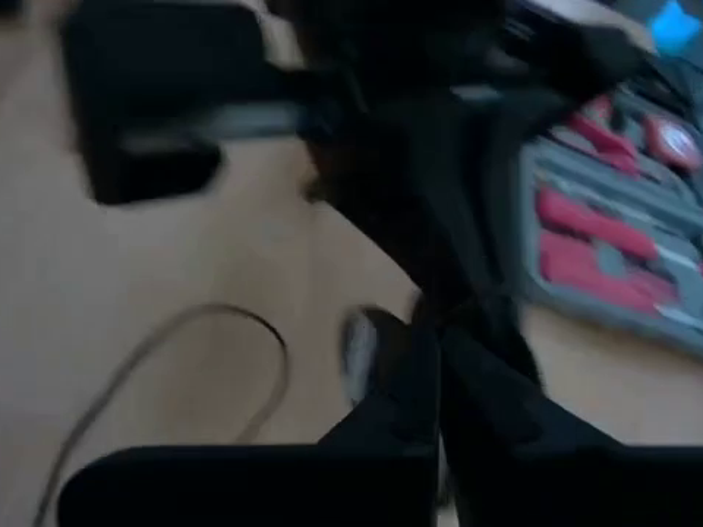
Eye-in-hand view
farther object (the surface at (230, 388) | the surface at (558, 237)): The surface at (558, 237)
the surface at (413, 267) depth estimate: 5.9 in
depth order the surface at (668, 133) vs the surface at (497, 233) - farther: The surface at (668, 133)
line length the surface at (686, 357) to the surface at (585, 303): 4.4 in
3D distance between the surface at (497, 233) and the surface at (230, 388): 5.8 in
depth of the surface at (686, 357): 12.6 in
